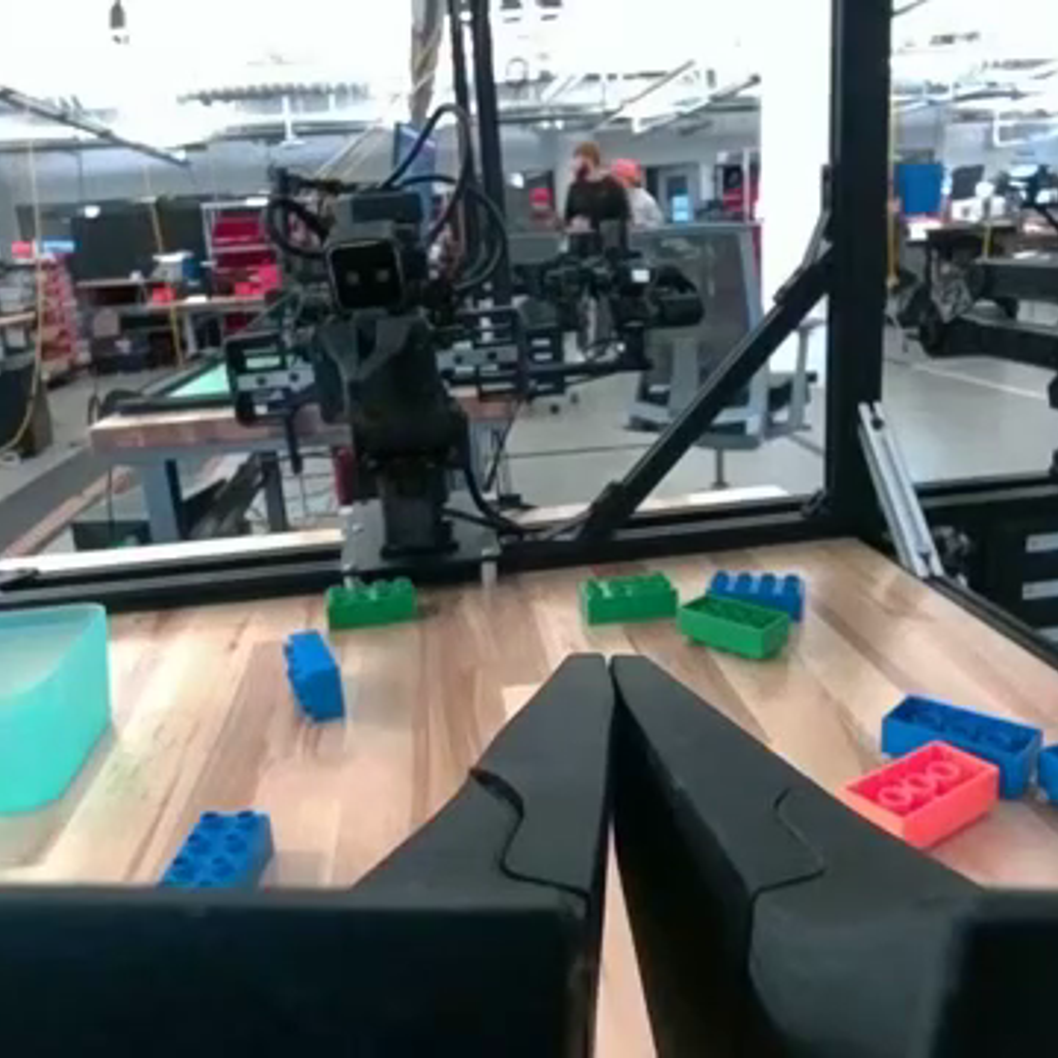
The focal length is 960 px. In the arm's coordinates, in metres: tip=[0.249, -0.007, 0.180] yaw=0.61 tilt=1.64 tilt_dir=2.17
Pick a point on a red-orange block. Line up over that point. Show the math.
Red-orange block: pixel (924, 794)
Going straight down, the gripper lands: below the image
Offset right in the image ~ 0.137 m
Offset up in the image ~ 0.250 m
Image right, in the arm's axes = (cos(yaw), sin(yaw)) = (cos(0.61), sin(0.61)) = (0.820, 0.573)
Image up, in the arm's axes = (-sin(yaw), cos(yaw)) = (-0.573, 0.820)
Move = offset right * image right + offset up * image up = 0.137 * (0.820, 0.573) + 0.250 * (-0.573, 0.820) = (-0.031, 0.284) m
Target = tip + move = (0.249, -0.007) + (-0.031, 0.284) = (0.218, 0.277) m
Length of the move = sqrt((-0.031)**2 + 0.284**2) = 0.286 m
Already lined up (within 0.02 m)? 0.286 >= 0.02, so no
